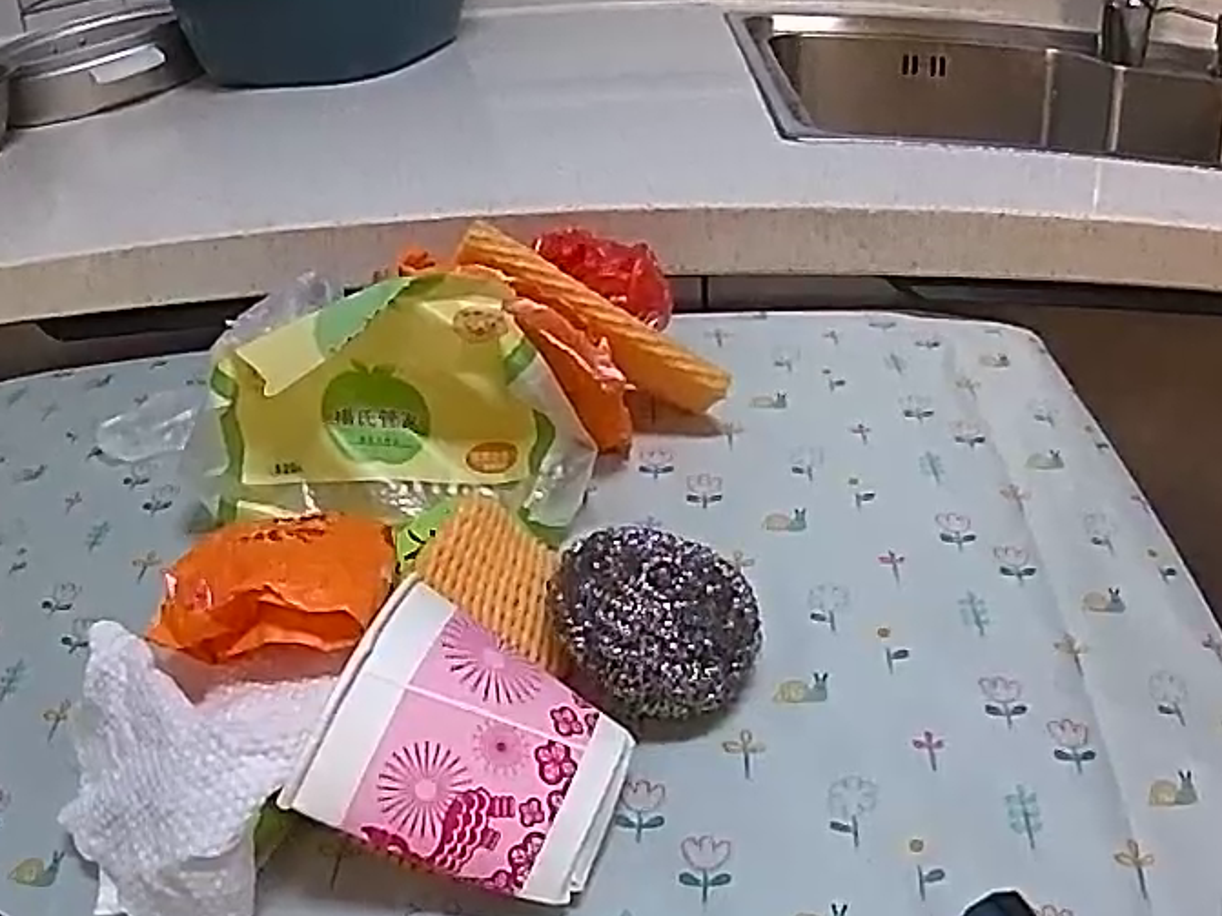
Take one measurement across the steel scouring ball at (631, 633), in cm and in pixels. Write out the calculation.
Real size ≈ 6.9 cm
Edges: (559, 641), (760, 619)
Size in the image = √((760 − 559)² + (641 − 619)²) = 202 px
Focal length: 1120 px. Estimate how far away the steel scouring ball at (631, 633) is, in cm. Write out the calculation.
Depth = focal length × real size / size in the image = 1120 × 6.9 / 202 = 38.3 cm
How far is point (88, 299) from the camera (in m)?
0.628
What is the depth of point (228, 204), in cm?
64.1
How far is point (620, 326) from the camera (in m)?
0.471
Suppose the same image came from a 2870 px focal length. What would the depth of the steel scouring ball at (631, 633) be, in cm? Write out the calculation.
Depth = focal length × real size / size in the image = 2870 × 6.9 / 202 = 98.0 cm
